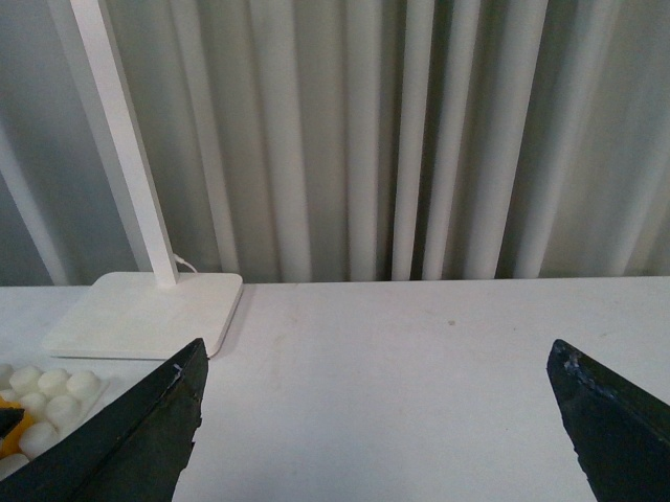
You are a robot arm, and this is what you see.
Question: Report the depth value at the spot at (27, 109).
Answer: About 54.5 centimeters from the camera.

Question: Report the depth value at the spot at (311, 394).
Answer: About 42.5 centimeters from the camera.

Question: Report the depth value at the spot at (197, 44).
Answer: About 48.0 centimeters from the camera.

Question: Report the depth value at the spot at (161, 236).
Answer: About 51.9 centimeters from the camera.

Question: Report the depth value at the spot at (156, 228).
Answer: About 51.2 centimeters from the camera.

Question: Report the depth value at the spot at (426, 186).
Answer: About 58.5 centimeters from the camera.

